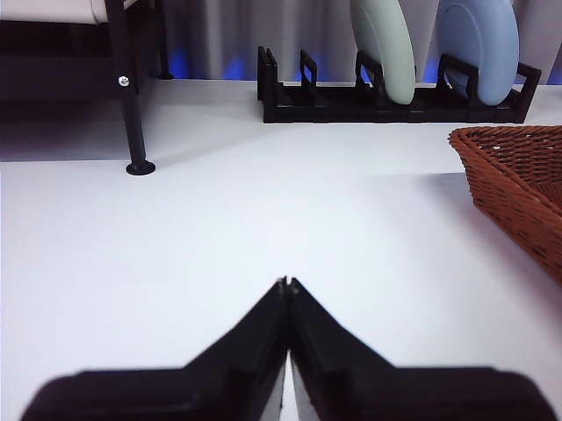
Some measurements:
Please tell me the depth of pixel x=55, y=127 as seen from the camera.
[1] 75.6 cm
[2] 49.7 cm
[3] 175.1 cm
[4] 115.1 cm
Answer: 2
Which one is deeper in the image, pixel x=203, y=184 or pixel x=260, y=406?
[1] pixel x=260, y=406
[2] pixel x=203, y=184
Answer: 2
Compare the depth of pixel x=140, y=357 and pixel x=278, y=384. Which is farther?
[1] pixel x=278, y=384
[2] pixel x=140, y=357
Answer: 2
If I drew a straight line from pixel x=260, y=406 to pixel x=349, y=315, how long would it be?
[1] 9.7 cm
[2] 13.7 cm
[3] 6.8 cm
[4] 19.5 cm
Answer: 4
Could you tell me how far apart pixel x=55, y=127 and pixel x=140, y=357 really are?
[1] 24.4 cm
[2] 93.2 cm
[3] 59.6 cm
[4] 38.2 cm
Answer: 4
For the log: distance between pixel x=203, y=184 and pixel x=378, y=296?
[1] 21.1 cm
[2] 12.1 cm
Answer: 1
Let me know whether pixel x=349, y=315 is farther from the camera than 70 cm.
[1] No
[2] Yes
Answer: 1
